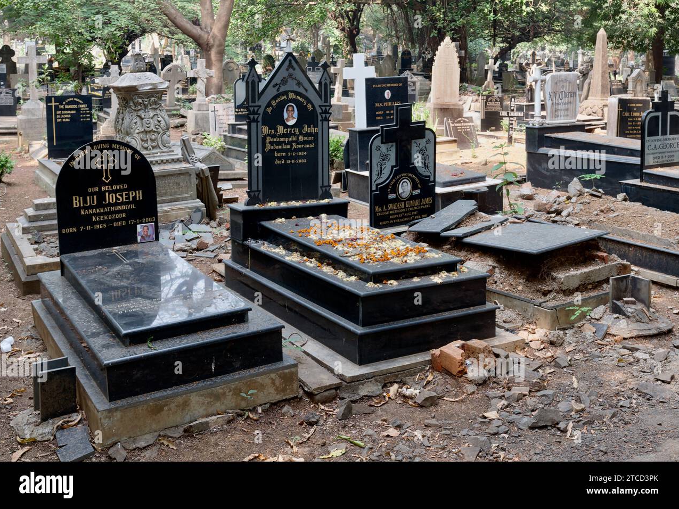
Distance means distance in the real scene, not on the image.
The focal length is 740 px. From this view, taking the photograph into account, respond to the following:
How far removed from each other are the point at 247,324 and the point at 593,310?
135 inches

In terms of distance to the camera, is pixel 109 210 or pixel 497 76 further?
pixel 497 76

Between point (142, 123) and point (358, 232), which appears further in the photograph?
point (142, 123)

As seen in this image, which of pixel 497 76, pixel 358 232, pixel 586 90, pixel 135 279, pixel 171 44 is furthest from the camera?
pixel 171 44

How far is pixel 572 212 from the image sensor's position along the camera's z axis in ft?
31.0

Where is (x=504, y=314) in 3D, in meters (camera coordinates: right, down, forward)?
(1.55, 0.57, 6.96)

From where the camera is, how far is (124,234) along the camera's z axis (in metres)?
6.83

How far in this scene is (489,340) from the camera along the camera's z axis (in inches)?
245

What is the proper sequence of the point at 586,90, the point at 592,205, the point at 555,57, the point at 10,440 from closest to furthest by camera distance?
the point at 10,440 → the point at 592,205 → the point at 586,90 → the point at 555,57

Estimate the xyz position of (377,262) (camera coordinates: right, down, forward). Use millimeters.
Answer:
(316, 65, 6196)

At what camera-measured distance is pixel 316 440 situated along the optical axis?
4.87 meters

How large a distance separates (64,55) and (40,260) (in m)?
23.5

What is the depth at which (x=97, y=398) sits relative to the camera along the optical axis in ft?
15.7

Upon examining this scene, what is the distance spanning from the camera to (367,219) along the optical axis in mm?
10657

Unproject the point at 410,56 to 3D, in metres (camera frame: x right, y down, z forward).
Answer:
(2.88, -7.97, 29.83)

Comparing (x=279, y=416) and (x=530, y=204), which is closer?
(x=279, y=416)

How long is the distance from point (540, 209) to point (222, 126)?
35.0ft

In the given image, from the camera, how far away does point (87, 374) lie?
16.9 ft

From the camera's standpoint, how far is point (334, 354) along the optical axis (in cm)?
594

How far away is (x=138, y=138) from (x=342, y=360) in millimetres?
6222

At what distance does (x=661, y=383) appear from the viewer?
18.2 ft

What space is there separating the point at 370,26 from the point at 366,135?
45.1m

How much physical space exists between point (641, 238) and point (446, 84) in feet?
33.3
